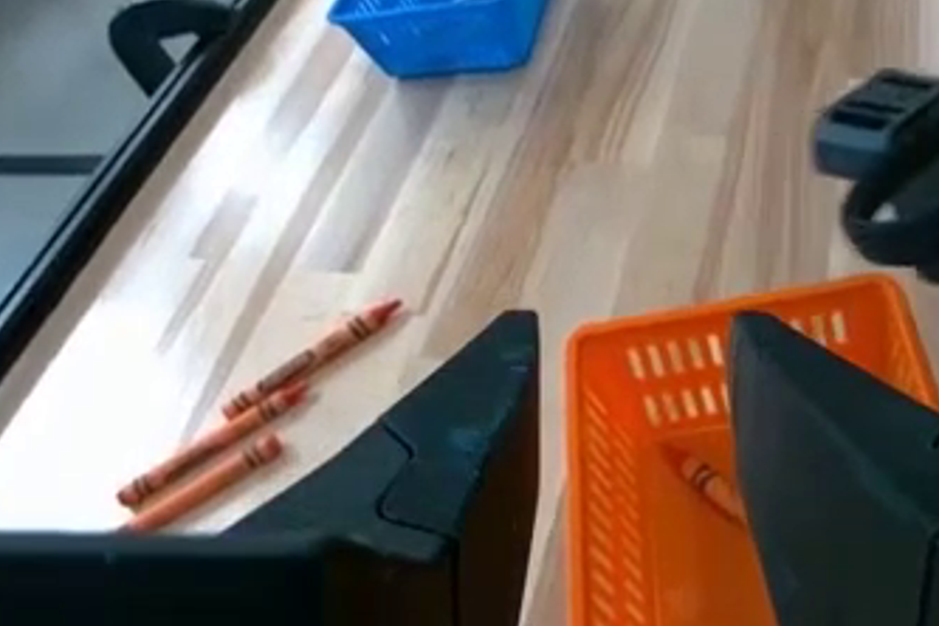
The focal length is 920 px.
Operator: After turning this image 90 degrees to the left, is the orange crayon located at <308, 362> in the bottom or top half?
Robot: Bottom
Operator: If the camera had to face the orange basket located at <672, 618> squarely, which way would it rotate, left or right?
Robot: Right
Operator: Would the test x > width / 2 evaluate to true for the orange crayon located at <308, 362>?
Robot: No
